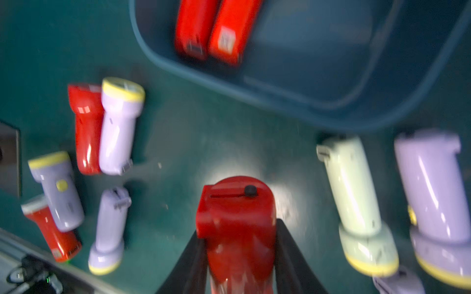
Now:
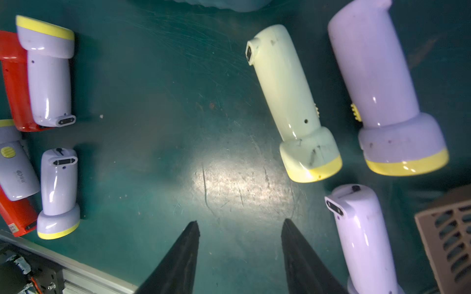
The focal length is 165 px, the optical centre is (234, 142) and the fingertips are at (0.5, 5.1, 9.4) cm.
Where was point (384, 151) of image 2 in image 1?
[439, 260]
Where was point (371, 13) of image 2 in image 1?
[442, 153]
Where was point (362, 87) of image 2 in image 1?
[425, 204]
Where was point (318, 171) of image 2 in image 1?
[381, 267]
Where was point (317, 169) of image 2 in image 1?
[381, 266]
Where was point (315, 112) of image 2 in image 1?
[379, 213]
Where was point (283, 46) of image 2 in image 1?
[360, 161]
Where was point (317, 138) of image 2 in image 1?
[382, 239]
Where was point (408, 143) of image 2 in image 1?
[461, 261]
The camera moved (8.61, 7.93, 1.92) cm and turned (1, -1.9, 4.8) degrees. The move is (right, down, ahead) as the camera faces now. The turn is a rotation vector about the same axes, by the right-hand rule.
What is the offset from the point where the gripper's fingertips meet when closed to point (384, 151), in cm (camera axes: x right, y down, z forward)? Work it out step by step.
In image 1: (439, 260)
Lens distortion: small, but non-square pixels can throw off triangulation
Estimated depth ≈ 11.9 cm
Right of the camera = (x − centre x) × depth / focal length = (384 − 234) × 11.9 / 165 = 10.8 cm
Down from the camera = (y − centre y) × depth / focal length = (151 − 142) × 11.9 / 165 = 0.6 cm
Offset = (right, down, depth) − fingertips = (10.8, 0.6, 11.9) − (0.5, 5.1, 9.4) = (10.3, -4.5, 2.5) cm
If I closed now, would that point be between the fingertips? no
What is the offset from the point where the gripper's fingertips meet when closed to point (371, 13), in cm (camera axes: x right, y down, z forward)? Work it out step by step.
In image 1: (442, 153)
Lens distortion: small
Without the rotation = (442, 153) rotated by (-1, 1.9, -4.8) degrees = (457, 138)
Parallax in y = 138 − 13 = 125 px
Pixels from centre = 138 − 142 = -4 px
Depth = (focal length × move down − pixels from centre × move ahead) / parallax = (165 × 7.93 − (-4) × 1.92) / 125 = (1308.45 − (-7.68)) / 125 = 1316.13 / 125 = 10.5 cm
Right of the camera ≈ 8.8 cm
Down from the camera ≈ -7.7 cm
Offset = (right, down, depth) − fingertips = (8.8, -7.7, 10.5) − (0.5, 5.1, 9.4) = (8.3, -12.8, 1.1) cm
If I closed now, would that point be between the fingertips? no
